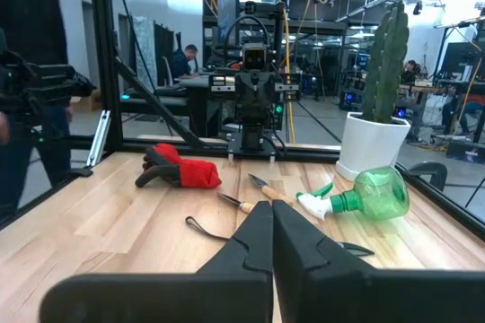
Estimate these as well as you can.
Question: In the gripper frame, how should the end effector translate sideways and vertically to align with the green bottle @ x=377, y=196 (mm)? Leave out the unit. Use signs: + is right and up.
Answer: [204, -157]

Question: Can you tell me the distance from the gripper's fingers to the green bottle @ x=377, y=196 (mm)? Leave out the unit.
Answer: 409

